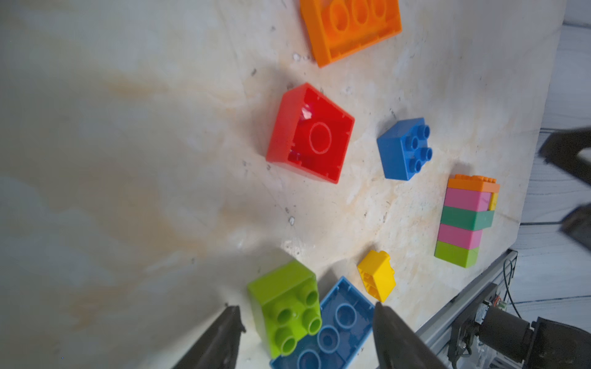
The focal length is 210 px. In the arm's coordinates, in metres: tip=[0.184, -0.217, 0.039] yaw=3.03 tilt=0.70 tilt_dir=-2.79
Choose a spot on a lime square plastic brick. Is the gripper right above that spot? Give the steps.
Lime square plastic brick: at (284, 292)
Where the gripper would land: (297, 307)
Offset right in the picture ≈ -0.006 m
Offset up in the picture ≈ 0.007 m
Picture right, in the arm's axes = (cos(yaw), sin(yaw)) = (cos(3.03), sin(3.03)) = (-0.994, 0.111)
Picture up, in the arm's axes = (-sin(yaw), cos(yaw)) = (-0.111, -0.994)
Move = offset right · picture right + offset up · picture up = -0.006 · (-0.994, 0.111) + 0.007 · (-0.111, -0.994) = (0.005, -0.008) m
New position = tip + move = (0.184, -0.217) + (0.005, -0.008) = (0.189, -0.225) m
Length of the move = √(0.005² + (-0.008)²) = 0.009 m
Lined up (within 0.02 m)? 0.009 < 0.02, so yes
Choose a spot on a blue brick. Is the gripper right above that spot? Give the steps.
Blue brick: at (405, 151)
Where the gripper would land: (297, 307)
Offset right in the picture ≈ 0.087 m
Offset up in the picture ≈ 0.068 m
Picture right, in the arm's axes = (cos(yaw), sin(yaw)) = (cos(3.03), sin(3.03)) = (-0.994, 0.111)
Picture up, in the arm's axes = (-sin(yaw), cos(yaw)) = (-0.111, -0.994)
Move = offset right · picture right + offset up · picture up = 0.087 · (-0.994, 0.111) + 0.068 · (-0.111, -0.994) = (-0.094, -0.058) m
New position = tip + move = (0.184, -0.217) + (-0.094, -0.058) = (0.090, -0.275) m
Length of the move = √((-0.094)² + (-0.058)²) = 0.110 m
Lined up (within 0.02 m)? 0.110 ≥ 0.02, so no
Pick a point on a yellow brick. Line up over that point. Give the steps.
Yellow brick: at (376, 272)
Where the gripper would land: (297, 307)
Offset right in the picture ≈ 0.073 m
Offset up in the picture ≈ -0.010 m (measured parallel to the ground, though from here the point appears above the landing spot)
Picture right, in the arm's axes = (cos(yaw), sin(yaw)) = (cos(3.03), sin(3.03)) = (-0.994, 0.111)
Picture up, in the arm's axes = (-sin(yaw), cos(yaw)) = (-0.111, -0.994)
Move = offset right · picture right + offset up · picture up = 0.073 · (-0.994, 0.111) + (-0.010) · (-0.111, -0.994) = (-0.071, 0.018) m
New position = tip + move = (0.184, -0.217) + (-0.071, 0.018) = (0.113, -0.199) m
Length of the move = √((-0.071)² + 0.018²) = 0.073 m
Lined up to begin with (within 0.02 m)? 0.073 ≥ 0.02, so no
